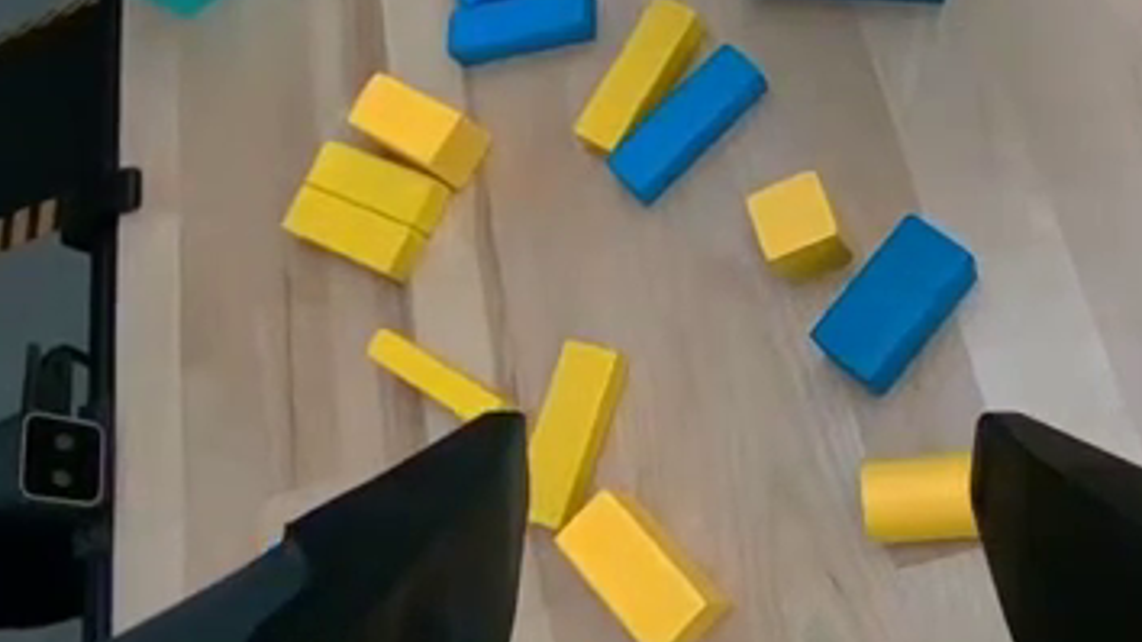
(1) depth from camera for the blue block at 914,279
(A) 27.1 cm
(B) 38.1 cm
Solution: (B)
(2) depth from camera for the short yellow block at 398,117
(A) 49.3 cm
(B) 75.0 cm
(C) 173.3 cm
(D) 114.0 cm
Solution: (A)
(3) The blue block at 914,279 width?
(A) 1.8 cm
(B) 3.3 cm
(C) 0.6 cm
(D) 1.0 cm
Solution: (B)
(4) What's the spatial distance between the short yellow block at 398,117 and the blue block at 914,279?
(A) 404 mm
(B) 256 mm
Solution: (B)
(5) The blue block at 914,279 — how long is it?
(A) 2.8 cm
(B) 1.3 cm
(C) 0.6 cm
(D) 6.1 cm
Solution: (D)
